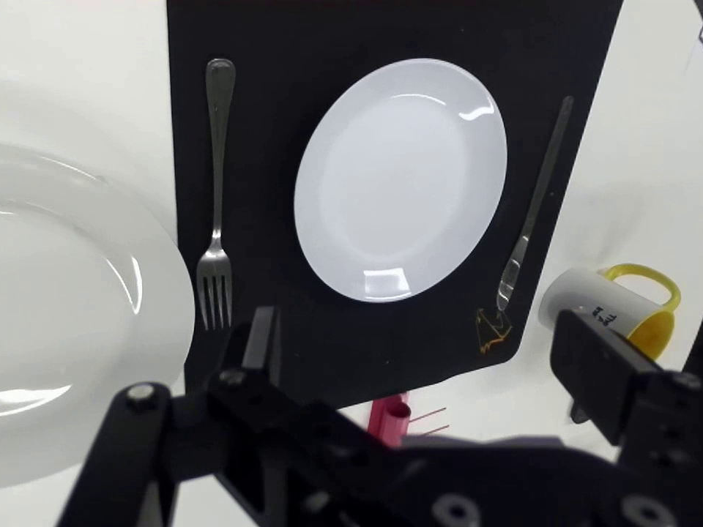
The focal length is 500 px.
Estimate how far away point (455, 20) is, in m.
0.36
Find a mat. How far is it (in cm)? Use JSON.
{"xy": [261, 146], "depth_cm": 33.9}
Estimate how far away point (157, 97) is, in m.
0.30
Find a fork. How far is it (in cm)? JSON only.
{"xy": [217, 184], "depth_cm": 33.2}
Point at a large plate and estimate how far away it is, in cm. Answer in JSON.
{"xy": [1, 279], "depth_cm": 30.3}
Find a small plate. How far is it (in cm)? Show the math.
Position in the image: (400, 176)
Edges: (332, 288), (468, 71)
Span in pixels = sqrt((468 - 332)^2 + (288 - 71)^2) = 256 px
Physical span ≈ 18.8 cm
Distance = focal length * physical span / span in pixels = 500 * 18.8 / 256 = 36.7 cm
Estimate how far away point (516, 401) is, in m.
0.62
